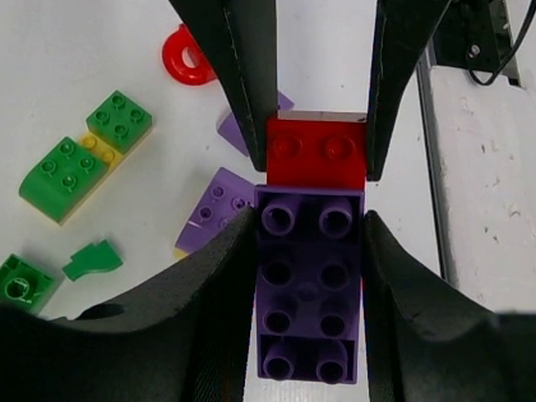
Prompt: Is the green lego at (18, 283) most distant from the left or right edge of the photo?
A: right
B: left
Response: A

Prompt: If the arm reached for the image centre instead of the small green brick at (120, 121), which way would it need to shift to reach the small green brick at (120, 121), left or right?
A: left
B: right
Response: A

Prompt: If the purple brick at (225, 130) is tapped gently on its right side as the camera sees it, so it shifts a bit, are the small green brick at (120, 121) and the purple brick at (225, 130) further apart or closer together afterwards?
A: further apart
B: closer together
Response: B

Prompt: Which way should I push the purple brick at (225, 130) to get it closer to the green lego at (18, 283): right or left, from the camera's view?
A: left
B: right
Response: A

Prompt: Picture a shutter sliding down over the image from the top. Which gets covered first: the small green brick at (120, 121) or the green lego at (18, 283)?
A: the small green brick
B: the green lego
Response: A

